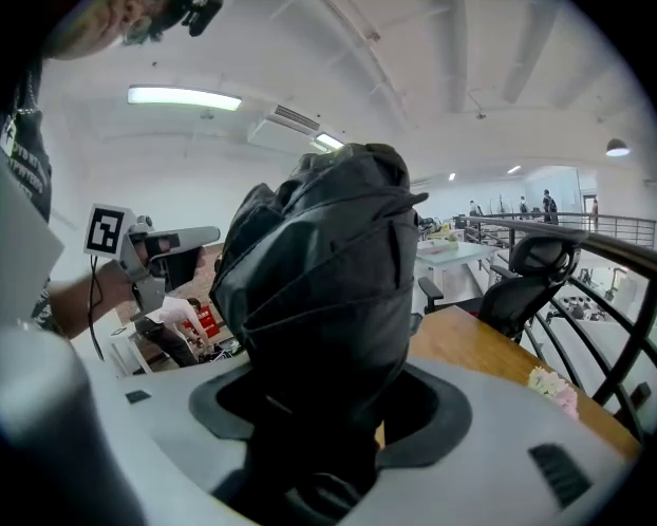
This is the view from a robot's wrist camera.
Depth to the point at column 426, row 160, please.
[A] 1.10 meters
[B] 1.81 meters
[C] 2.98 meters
[C]

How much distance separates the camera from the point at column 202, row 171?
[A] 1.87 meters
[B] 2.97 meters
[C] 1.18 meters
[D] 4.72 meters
[A]

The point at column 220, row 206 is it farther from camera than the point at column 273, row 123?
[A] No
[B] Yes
[B]

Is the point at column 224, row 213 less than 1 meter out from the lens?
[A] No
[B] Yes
[A]

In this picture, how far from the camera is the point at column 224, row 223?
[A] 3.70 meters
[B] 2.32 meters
[B]

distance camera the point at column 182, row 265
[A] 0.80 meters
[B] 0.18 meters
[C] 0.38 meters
[B]

